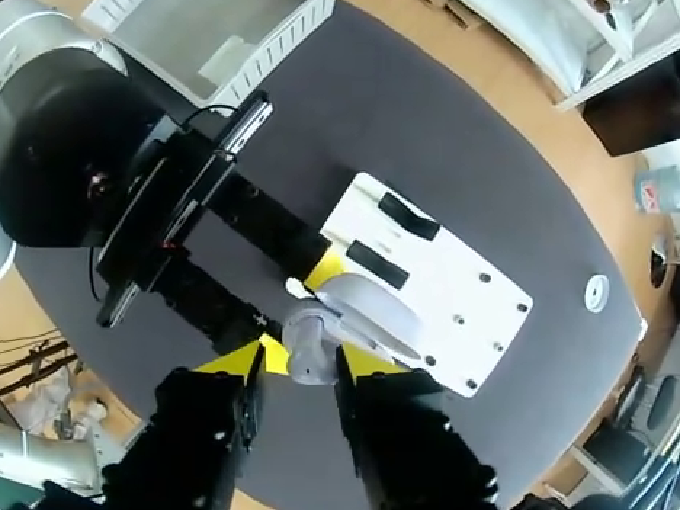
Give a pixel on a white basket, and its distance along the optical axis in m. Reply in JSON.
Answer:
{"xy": [214, 6], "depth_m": 0.311}

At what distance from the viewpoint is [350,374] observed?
0.313ft

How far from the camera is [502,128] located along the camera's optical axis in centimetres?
34.8

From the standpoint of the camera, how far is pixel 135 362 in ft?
1.106

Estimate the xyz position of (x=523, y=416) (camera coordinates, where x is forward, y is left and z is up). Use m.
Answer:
(0.384, -0.304, -0.264)

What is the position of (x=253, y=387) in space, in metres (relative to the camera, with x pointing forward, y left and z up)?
(0.090, 0.027, -0.043)

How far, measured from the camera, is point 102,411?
1.067 m

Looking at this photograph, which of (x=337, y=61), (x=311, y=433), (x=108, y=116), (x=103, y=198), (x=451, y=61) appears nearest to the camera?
(x=108, y=116)

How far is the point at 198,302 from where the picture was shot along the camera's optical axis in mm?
115

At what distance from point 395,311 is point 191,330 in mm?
312

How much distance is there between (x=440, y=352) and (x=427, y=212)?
0.563ft

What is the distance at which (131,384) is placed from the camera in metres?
0.339

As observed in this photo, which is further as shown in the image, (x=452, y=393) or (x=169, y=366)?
(x=452, y=393)

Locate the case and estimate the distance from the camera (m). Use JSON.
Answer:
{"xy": [311, 340], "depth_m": 0.109}

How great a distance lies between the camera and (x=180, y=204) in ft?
0.352

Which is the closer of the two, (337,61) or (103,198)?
(103,198)

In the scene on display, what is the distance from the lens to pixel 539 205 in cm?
35.8

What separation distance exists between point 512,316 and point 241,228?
0.375 m

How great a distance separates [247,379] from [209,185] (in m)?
0.074
